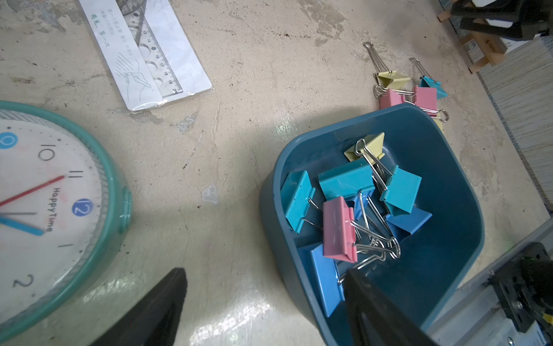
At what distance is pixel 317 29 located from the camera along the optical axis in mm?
290

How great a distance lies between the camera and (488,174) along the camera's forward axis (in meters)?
0.371

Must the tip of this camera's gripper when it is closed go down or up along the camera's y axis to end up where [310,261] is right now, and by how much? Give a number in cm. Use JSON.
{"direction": "down", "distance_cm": 3.1}

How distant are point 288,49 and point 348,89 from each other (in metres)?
0.100

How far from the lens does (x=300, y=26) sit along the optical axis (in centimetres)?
27.7

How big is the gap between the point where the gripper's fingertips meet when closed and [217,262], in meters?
0.080

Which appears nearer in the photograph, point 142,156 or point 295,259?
point 295,259

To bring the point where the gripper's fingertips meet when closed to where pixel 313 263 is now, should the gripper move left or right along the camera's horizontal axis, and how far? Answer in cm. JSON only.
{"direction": "right", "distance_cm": 3.9}

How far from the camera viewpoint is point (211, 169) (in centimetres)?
17.7

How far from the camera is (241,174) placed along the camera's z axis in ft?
0.611

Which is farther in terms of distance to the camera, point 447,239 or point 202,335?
point 447,239

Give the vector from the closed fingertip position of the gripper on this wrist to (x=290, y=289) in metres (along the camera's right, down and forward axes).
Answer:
(0.016, 0.044, 0.066)

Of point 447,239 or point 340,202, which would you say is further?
point 447,239

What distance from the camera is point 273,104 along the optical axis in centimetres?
22.3

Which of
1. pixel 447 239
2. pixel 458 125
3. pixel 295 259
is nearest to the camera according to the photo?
pixel 295 259

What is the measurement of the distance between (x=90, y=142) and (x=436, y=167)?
35.4 centimetres

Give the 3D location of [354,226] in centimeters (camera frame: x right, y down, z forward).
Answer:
(8.6, 5.6, 20.2)

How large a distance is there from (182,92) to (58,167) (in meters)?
0.103

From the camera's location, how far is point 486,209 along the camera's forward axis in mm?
335

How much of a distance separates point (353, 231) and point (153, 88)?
0.738 ft

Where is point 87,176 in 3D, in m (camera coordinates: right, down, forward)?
(-0.112, 0.004, 0.117)

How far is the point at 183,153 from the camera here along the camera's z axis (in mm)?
172

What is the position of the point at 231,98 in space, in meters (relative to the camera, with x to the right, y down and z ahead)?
(-0.042, -0.069, 0.204)

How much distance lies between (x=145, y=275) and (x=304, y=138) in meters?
0.150

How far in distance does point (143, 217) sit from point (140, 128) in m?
0.070

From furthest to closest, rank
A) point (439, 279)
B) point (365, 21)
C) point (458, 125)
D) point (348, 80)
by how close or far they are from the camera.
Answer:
point (458, 125) → point (365, 21) → point (348, 80) → point (439, 279)

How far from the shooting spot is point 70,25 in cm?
16.5
